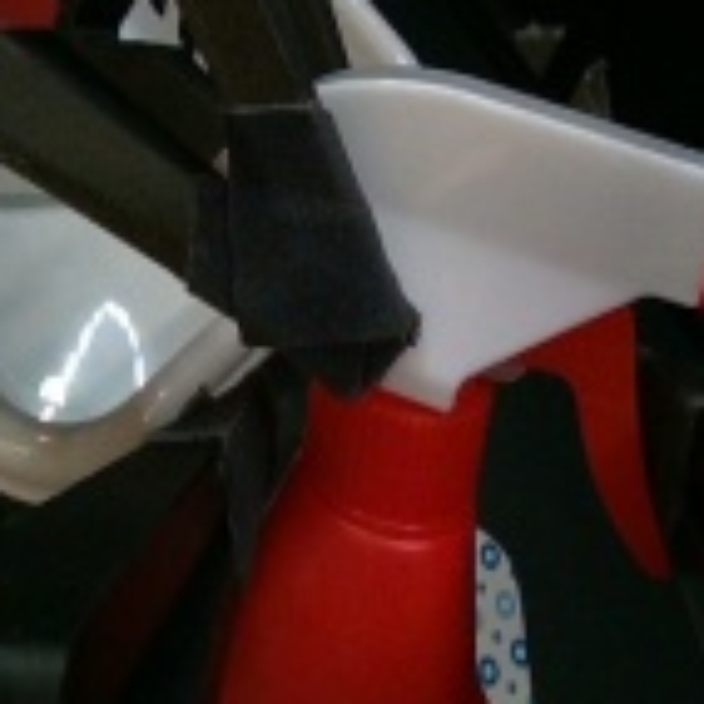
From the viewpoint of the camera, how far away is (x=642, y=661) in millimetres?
372

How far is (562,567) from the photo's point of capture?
1.256 feet

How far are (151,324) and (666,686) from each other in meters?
0.28

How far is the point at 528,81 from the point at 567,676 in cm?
28.1

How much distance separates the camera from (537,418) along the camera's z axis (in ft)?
1.36

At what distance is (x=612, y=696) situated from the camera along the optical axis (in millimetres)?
362

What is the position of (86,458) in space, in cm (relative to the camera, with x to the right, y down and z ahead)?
(-7.9, 2.4, 24.2)

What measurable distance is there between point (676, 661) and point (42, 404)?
312mm

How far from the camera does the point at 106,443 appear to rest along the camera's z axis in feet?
0.80

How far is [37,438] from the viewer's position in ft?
0.78

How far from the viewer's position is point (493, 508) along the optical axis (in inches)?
15.30

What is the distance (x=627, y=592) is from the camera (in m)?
0.39

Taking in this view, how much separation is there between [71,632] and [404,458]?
0.179ft

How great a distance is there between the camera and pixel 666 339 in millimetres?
453

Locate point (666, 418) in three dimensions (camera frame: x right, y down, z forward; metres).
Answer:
(0.051, 0.008, 0.124)

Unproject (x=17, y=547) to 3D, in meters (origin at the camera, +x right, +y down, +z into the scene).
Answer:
(-0.038, 0.017, 0.092)
